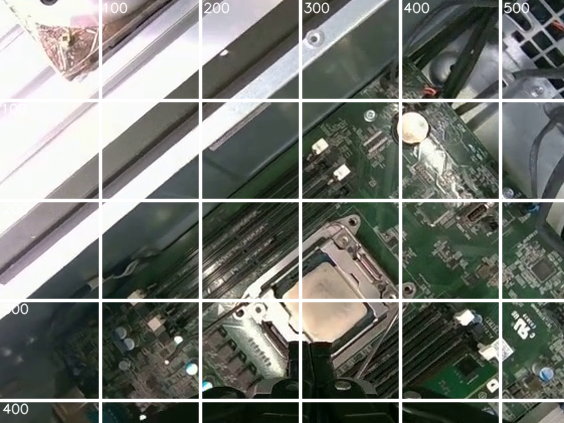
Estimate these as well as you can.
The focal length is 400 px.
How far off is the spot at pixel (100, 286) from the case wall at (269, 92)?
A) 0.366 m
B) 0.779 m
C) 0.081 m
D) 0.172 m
D)
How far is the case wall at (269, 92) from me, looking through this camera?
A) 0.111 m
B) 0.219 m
A)
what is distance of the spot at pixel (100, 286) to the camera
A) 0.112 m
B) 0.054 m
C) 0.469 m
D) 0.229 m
D)
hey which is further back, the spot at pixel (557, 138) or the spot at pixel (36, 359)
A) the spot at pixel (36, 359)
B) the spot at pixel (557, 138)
B)
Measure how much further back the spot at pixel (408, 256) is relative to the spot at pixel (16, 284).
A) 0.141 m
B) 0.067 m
A)
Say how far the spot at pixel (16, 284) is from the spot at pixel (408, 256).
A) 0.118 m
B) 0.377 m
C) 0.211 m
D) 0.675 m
C)
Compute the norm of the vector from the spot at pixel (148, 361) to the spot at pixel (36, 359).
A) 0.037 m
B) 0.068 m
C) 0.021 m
B)
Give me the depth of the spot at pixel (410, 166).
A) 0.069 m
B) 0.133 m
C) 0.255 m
C)
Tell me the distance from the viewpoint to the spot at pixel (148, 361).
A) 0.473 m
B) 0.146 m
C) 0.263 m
C)
